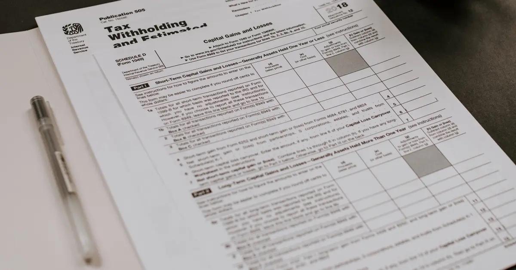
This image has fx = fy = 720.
Q: Compute the norm of the vector from the pen seen at (64, 179) to the pen clip seen at (55, 124). No need to be exact. Tell me briefly.
A: I'd say 6 cm.
Q: If I'm looking through this camera, how far away is the pen clip seen at (55, 124)? No need to be exact. Tell me briefly.
A: The camera is 55 cm from the pen clip seen at (55, 124).
Q: How far away does the pen seen at (64, 179) sit from the point where this was shot? No need to be exact. Tell me briefly.
A: Roughly 51 cm.
Q: distance the spot at pixel (228, 170) and the spot at pixel (317, 124)
No need to be exact. Tell me briefly.
A: 9 cm or so.
